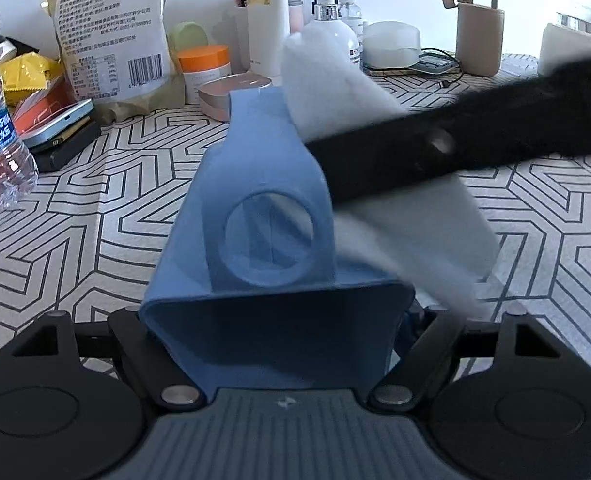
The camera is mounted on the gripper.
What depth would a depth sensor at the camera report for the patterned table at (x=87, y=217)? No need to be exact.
23cm
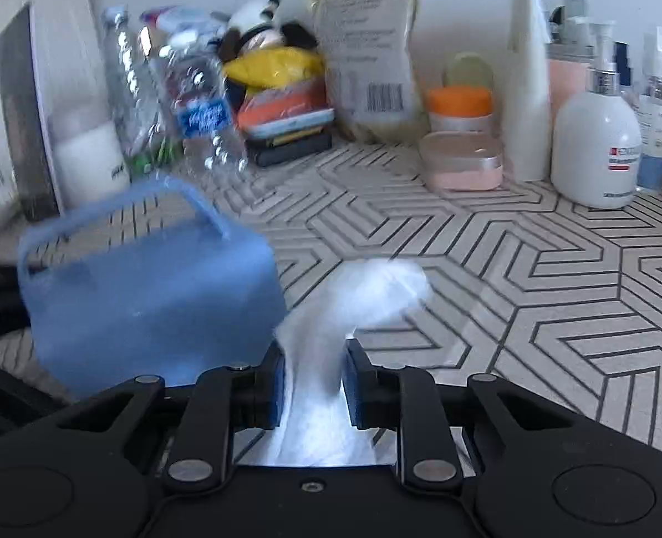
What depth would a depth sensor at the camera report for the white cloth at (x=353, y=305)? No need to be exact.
13cm
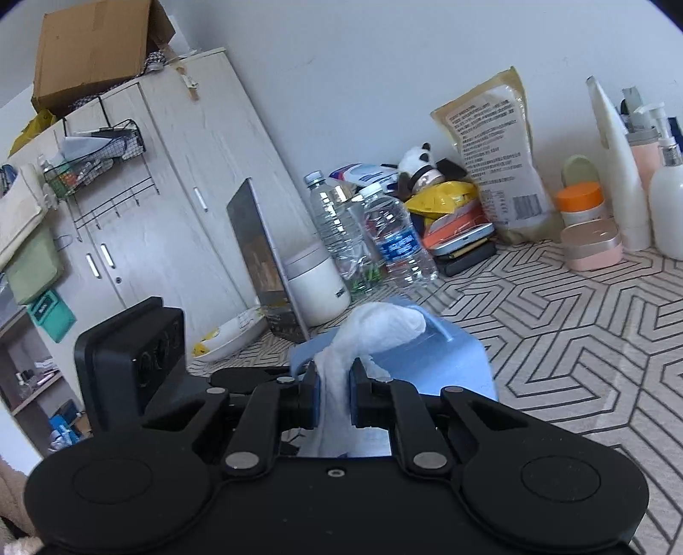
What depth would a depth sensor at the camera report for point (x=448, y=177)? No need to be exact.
52cm
